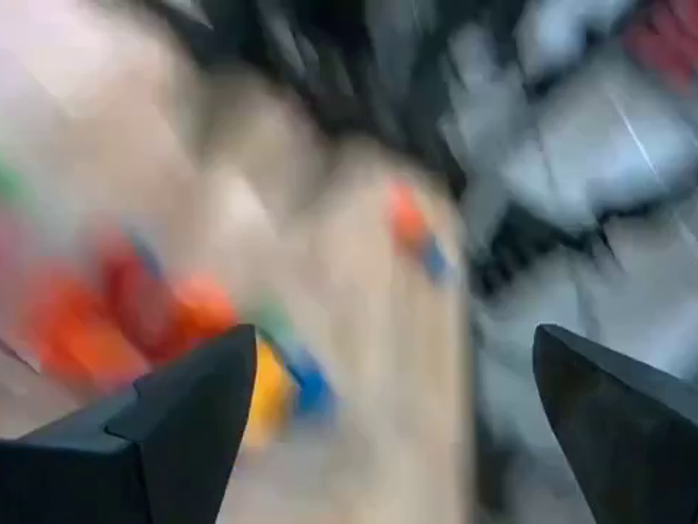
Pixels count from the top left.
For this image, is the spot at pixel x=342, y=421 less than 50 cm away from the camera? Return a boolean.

True

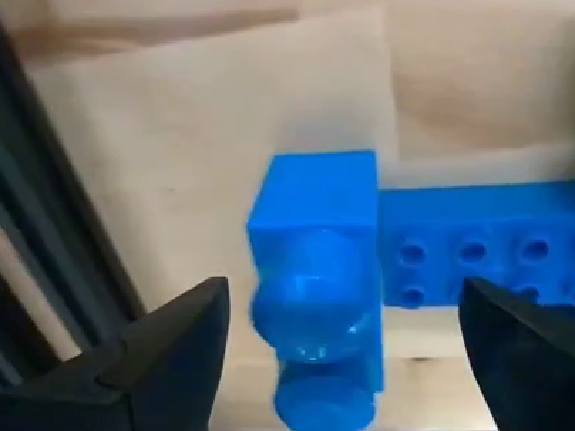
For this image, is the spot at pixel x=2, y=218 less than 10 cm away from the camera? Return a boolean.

False

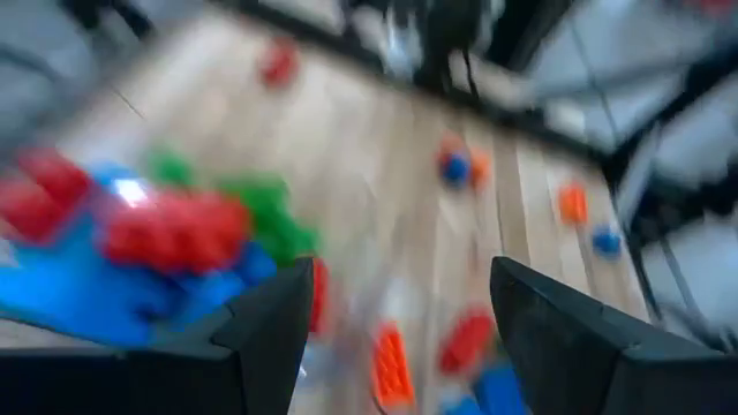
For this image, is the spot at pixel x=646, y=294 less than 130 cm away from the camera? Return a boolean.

True

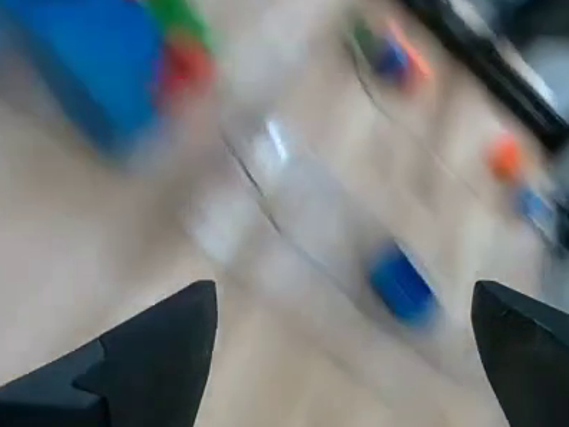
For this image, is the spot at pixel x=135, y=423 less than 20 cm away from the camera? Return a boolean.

True

